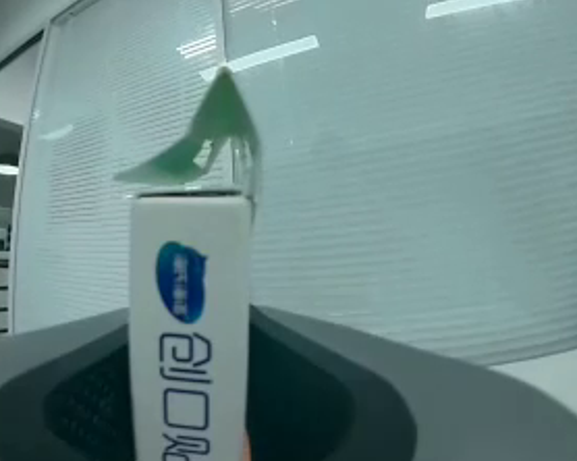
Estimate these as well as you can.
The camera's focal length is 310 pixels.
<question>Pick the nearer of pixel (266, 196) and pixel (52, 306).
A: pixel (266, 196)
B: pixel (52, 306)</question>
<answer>A</answer>
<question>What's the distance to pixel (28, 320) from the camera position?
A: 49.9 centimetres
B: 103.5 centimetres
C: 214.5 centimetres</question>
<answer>B</answer>
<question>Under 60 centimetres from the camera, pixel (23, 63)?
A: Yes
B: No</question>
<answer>B</answer>
